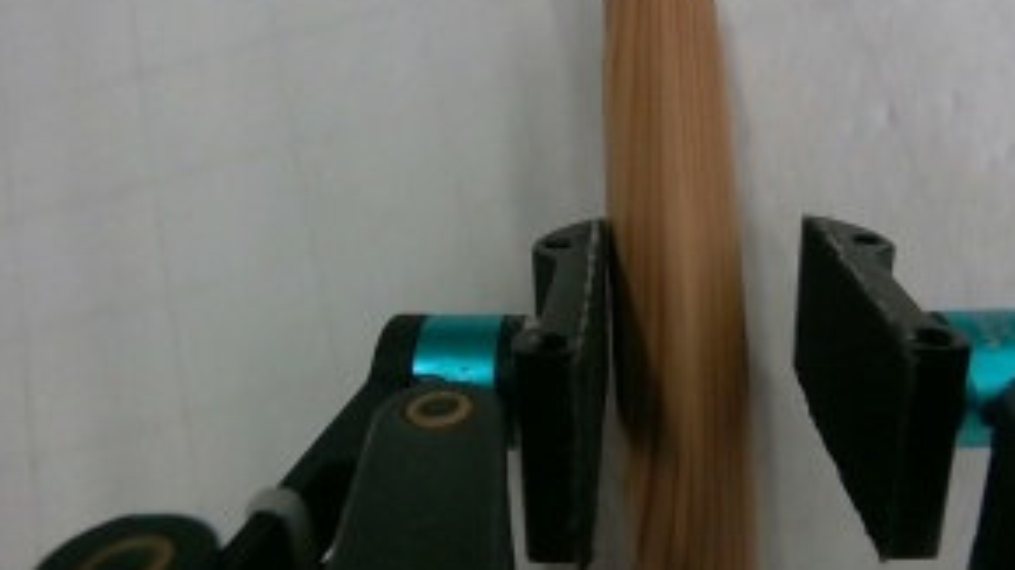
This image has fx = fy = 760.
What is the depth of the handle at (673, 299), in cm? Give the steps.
Real size ≈ 1.5 cm
Opposite edges: (615, 303), (741, 296)
Apparent size = sqrt((741 - 615)^2 + (303 - 296)^2) = 126 px
Distance from the camera = focal length * real size / apparent size = 760 * 1.5 / 126 = 9.0 cm
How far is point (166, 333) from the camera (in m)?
0.116
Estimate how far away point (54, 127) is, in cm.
12.5
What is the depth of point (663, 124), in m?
0.098
